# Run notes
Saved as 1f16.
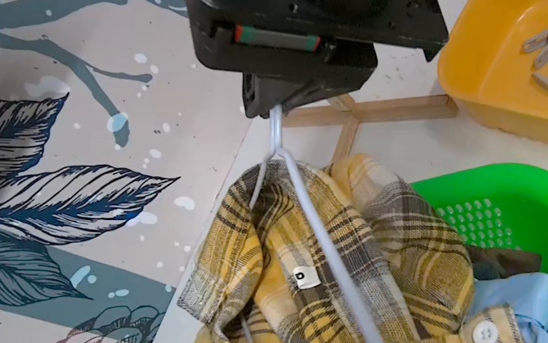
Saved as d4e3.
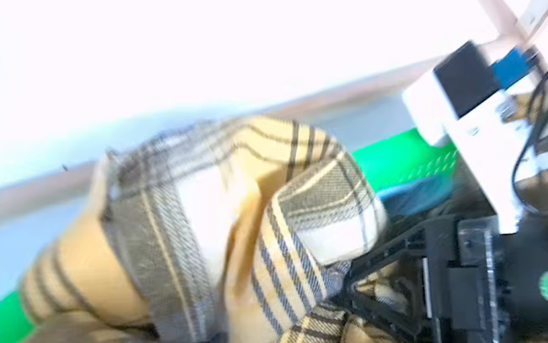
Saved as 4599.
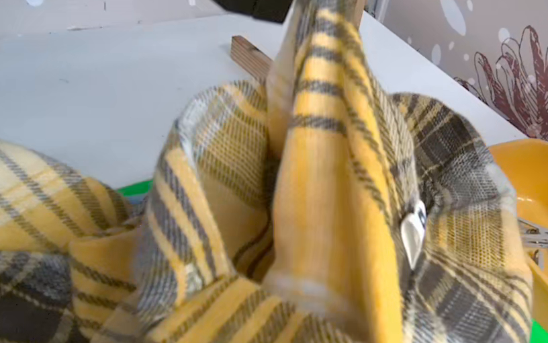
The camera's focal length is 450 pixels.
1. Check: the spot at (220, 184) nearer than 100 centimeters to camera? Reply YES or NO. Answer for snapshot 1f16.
YES
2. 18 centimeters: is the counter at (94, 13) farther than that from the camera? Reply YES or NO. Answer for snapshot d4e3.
YES
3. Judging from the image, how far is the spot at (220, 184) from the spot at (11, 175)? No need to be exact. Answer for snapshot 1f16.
25 centimeters
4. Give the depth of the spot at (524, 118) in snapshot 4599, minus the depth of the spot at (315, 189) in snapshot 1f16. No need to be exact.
30 centimeters
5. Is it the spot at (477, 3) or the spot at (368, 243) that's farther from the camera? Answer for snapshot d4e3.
the spot at (477, 3)
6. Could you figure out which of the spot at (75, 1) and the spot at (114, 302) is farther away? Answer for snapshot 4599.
the spot at (75, 1)
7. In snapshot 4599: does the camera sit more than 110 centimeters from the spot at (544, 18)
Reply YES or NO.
NO
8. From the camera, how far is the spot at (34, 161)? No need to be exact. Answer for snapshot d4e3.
35 centimeters
